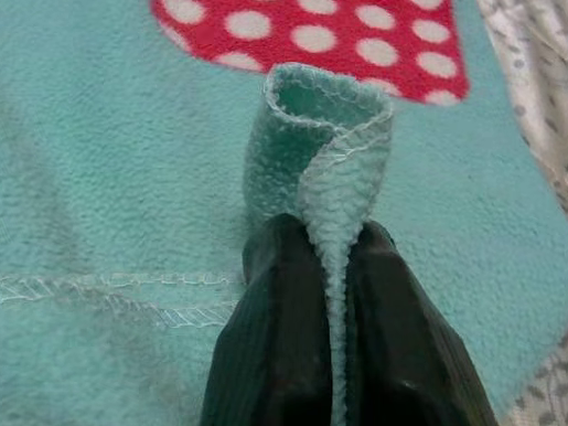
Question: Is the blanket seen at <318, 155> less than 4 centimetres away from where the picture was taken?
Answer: No.

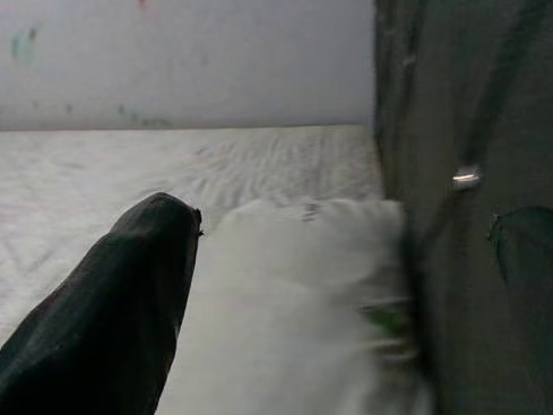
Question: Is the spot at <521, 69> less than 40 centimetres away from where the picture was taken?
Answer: Yes.

